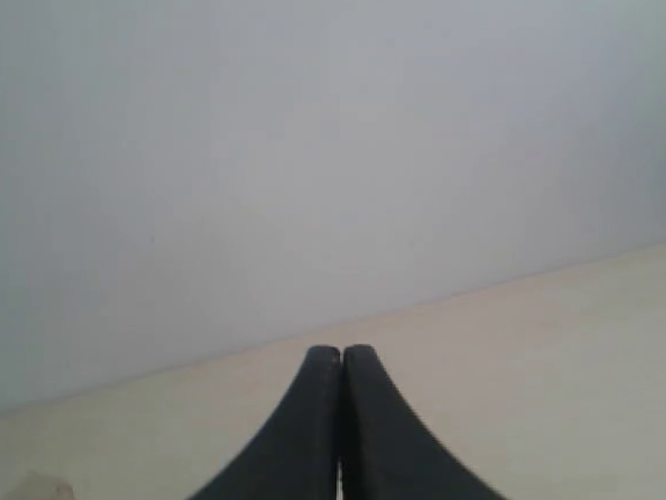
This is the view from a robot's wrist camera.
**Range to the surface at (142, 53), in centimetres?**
About 56.2 centimetres.

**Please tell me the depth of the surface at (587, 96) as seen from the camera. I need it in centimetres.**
About 62.2 centimetres.

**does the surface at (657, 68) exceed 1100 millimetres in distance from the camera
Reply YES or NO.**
NO.

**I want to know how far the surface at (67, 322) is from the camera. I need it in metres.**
About 0.687 metres.

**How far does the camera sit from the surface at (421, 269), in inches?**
About 27.4 inches.

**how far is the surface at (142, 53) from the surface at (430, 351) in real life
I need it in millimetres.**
About 420 millimetres.

